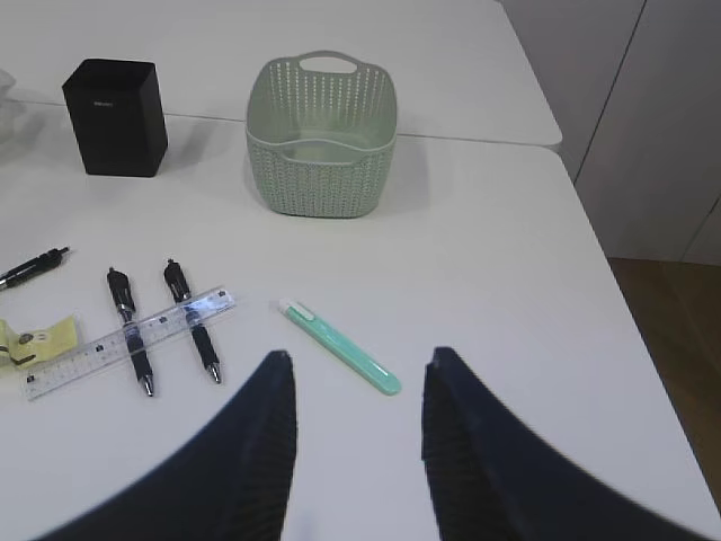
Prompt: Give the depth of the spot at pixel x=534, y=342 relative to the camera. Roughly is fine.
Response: About 48 centimeters.

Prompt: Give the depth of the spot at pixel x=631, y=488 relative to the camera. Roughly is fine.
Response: About 38 centimeters.

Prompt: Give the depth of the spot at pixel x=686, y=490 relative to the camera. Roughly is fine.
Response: About 38 centimeters.

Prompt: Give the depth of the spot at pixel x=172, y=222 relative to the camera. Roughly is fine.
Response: About 56 centimeters.

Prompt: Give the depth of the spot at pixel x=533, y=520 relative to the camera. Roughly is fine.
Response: About 6 centimeters.

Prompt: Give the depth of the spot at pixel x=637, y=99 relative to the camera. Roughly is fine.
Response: About 134 centimeters.

